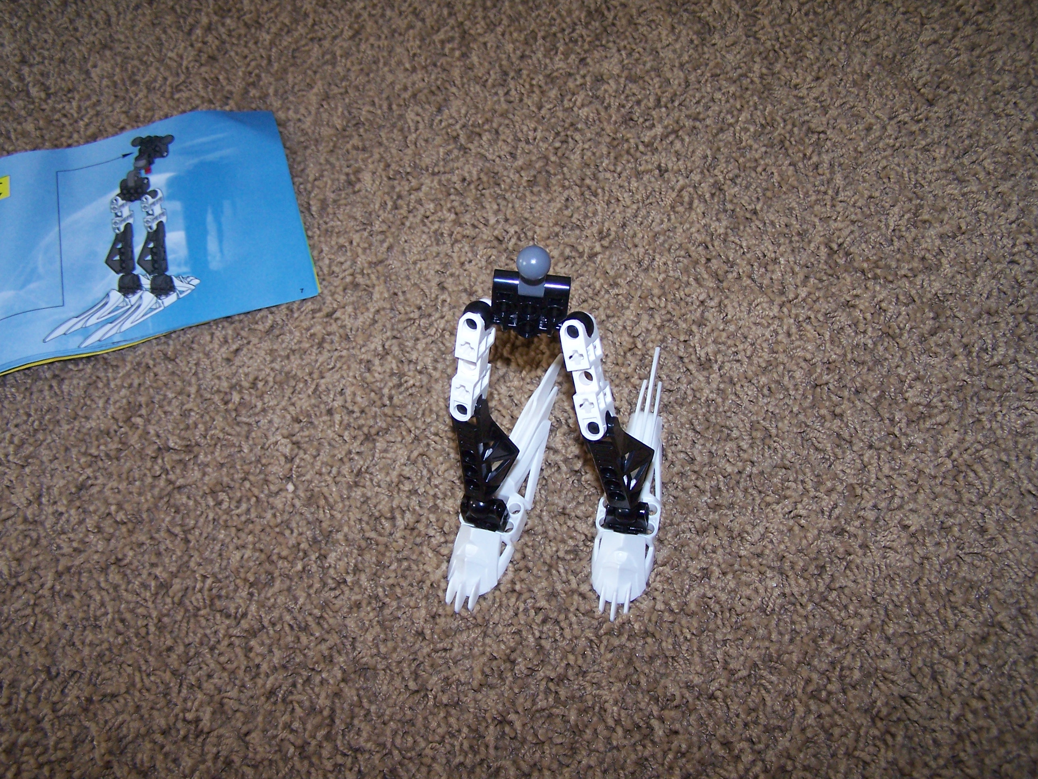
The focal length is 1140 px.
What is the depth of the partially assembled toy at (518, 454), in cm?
39.1
